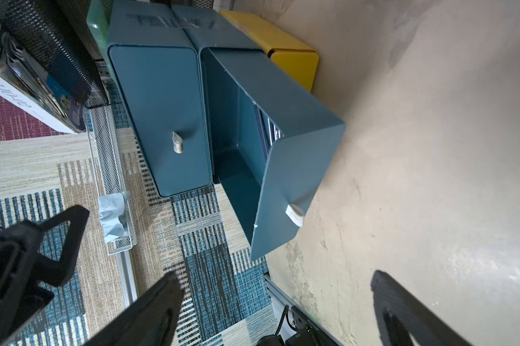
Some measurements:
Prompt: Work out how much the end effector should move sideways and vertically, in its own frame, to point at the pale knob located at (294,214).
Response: right: 0.017 m; down: 0.032 m

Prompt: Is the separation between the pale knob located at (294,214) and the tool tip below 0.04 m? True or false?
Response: false

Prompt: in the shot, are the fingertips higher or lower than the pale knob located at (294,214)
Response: lower

